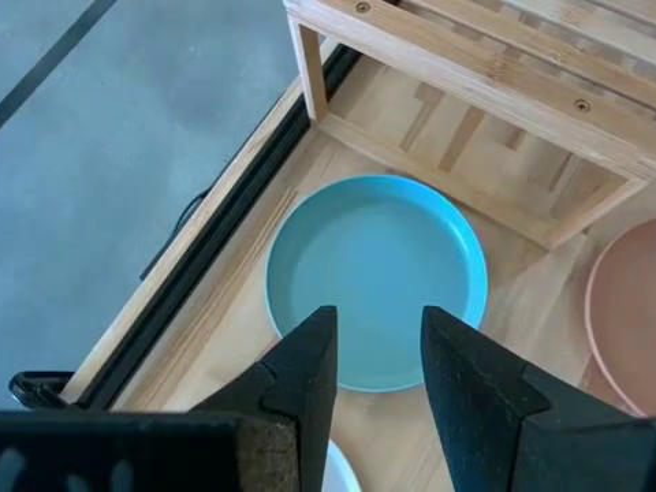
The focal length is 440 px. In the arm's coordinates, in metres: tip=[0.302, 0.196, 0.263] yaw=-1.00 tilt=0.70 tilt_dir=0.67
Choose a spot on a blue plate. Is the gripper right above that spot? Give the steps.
Blue plate: at (376, 254)
Going straight down, the gripper lands at: (385, 383)
Error right in the image ≈ -0.005 m
Error up in the image ≈ 0.111 m
Image right, in the arm's axes = (cos(yaw), sin(yaw)) = (cos(-1.00), sin(-1.00)) = (0.540, -0.841)
Image up, in the arm's axes = (-sin(yaw), cos(yaw)) = (0.841, 0.540)
Move = error right · image right + error up · image up = -0.005 · (0.540, -0.841) + 0.111 · (0.841, 0.540) = (0.091, 0.064) m
Target = tip + move = (0.302, 0.196) + (0.091, 0.064) = (0.393, 0.260) m
Length of the move = √(0.091² + 0.064²) = 0.111 m
Lined up (within 0.02 m)? 0.111 ≥ 0.02, so no
